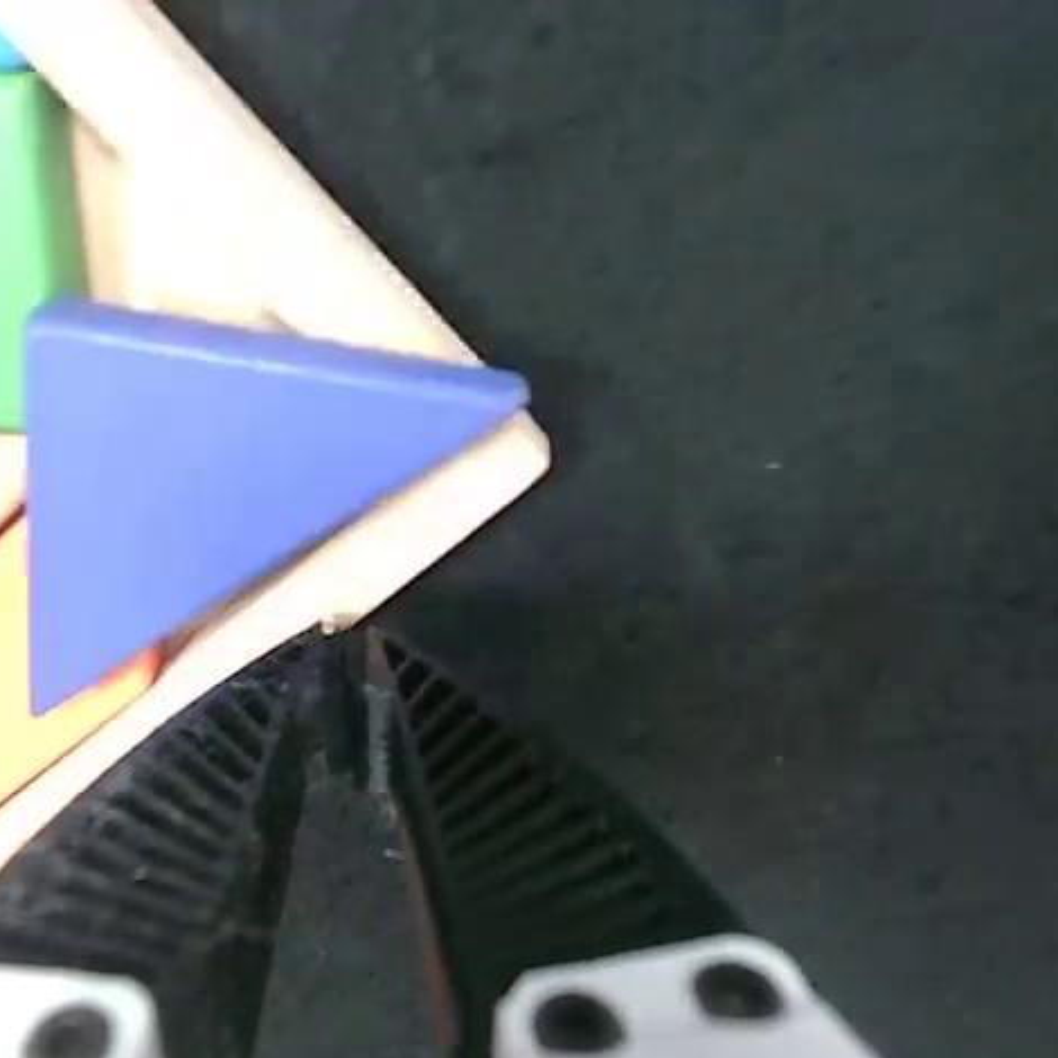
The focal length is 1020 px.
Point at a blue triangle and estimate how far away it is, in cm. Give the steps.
Pixel: (201, 451)
Endpoints: (132, 312), (287, 560)
Size in pixels = sqrt((287 - 132)^2 + (560 - 312)^2) = 292 px
True size: about 3.2 cm
Distance = focal length * true size / size in pixels = 1020 * 3.2 / 292 = 11.2 cm
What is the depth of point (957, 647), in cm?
13.1
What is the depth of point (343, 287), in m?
0.109
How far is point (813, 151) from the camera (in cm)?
10.4
